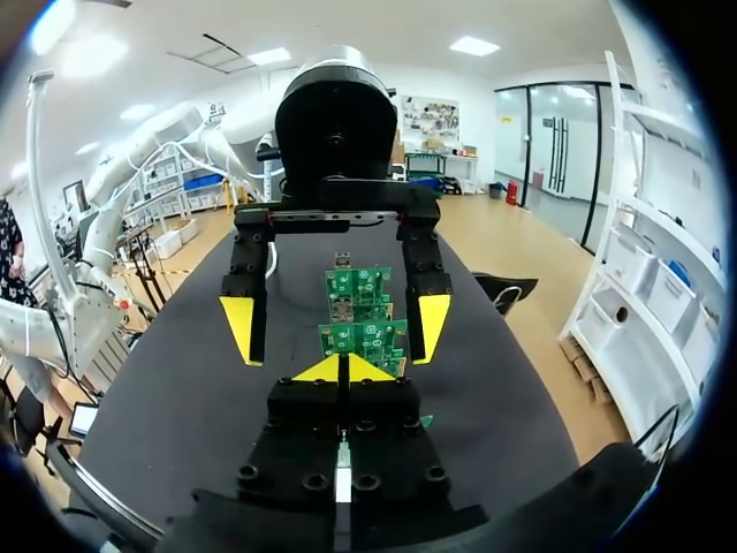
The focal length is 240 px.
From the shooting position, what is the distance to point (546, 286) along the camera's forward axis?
1598mm

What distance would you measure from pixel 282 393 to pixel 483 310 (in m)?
0.398

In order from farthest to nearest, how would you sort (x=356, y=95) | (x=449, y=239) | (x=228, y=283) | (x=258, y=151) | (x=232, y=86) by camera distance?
1. (x=232, y=86)
2. (x=449, y=239)
3. (x=258, y=151)
4. (x=228, y=283)
5. (x=356, y=95)

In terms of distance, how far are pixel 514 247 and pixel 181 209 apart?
4.913m

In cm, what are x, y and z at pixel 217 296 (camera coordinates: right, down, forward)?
(-28.8, 5.9, 45.4)

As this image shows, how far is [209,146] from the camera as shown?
1.245 feet

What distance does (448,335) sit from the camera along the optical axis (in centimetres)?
34.2

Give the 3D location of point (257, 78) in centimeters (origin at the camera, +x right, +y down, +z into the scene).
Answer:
(-173.3, -342.1, 312.3)

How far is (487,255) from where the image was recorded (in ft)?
6.830

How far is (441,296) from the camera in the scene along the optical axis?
0.410 ft

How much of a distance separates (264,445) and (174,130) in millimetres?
653

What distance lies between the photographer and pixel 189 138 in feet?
1.384

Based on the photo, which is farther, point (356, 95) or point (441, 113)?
point (441, 113)

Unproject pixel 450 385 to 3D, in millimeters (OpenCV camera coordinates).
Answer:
(123, 148, 266)

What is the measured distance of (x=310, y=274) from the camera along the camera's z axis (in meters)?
0.516

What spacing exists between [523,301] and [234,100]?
513.0 cm

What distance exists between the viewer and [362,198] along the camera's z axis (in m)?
0.149

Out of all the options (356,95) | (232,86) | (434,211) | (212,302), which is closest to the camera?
(356,95)

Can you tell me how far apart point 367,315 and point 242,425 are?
0.674ft

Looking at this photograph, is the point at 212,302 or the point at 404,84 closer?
the point at 212,302

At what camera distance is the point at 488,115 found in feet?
11.546

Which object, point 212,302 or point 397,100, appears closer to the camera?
point 212,302

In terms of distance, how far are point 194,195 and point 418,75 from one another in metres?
4.822
